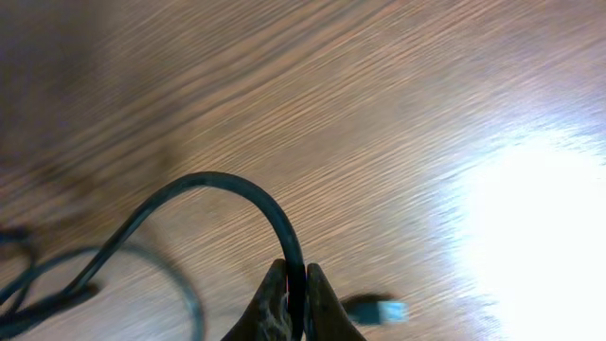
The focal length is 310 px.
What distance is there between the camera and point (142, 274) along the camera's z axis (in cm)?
21.5

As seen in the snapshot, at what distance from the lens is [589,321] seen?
0.196 meters

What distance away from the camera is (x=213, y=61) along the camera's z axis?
19.1 cm

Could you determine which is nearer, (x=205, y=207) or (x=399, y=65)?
(x=399, y=65)

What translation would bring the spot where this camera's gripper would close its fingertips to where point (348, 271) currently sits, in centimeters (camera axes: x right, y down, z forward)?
(3.2, 3.3, 10.9)

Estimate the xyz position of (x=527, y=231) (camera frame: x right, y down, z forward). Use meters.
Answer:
(0.143, 0.039, 0.191)

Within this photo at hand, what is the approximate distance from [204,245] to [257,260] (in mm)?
37

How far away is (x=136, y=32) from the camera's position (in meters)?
0.193

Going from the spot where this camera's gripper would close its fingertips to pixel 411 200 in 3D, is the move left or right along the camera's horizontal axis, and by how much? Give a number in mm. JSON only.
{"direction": "right", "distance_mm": 70}

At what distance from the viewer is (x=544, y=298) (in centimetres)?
19.6

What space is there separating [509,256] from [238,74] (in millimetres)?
207

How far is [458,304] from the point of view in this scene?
0.201 m

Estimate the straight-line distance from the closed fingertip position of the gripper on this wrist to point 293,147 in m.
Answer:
0.112

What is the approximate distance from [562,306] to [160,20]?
314 millimetres

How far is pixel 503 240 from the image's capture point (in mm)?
193

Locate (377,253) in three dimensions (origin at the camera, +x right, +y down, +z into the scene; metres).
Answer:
(0.050, 0.055, 0.200)

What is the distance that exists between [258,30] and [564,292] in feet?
0.834

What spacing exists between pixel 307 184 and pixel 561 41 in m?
0.169

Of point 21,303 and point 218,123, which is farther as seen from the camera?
point 21,303

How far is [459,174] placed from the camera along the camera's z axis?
0.189 metres

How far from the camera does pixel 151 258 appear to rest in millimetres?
213

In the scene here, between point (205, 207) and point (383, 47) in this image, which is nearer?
point (383, 47)

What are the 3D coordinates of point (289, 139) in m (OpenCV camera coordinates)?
(-0.007, -0.019, 0.194)

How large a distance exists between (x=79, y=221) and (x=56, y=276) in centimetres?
4.7

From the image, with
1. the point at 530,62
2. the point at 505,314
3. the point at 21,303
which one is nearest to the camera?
the point at 530,62

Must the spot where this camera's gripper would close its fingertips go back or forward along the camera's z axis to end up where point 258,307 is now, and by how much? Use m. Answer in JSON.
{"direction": "back", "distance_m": 0.029}

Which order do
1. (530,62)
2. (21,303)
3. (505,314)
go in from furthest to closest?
(21,303) → (505,314) → (530,62)
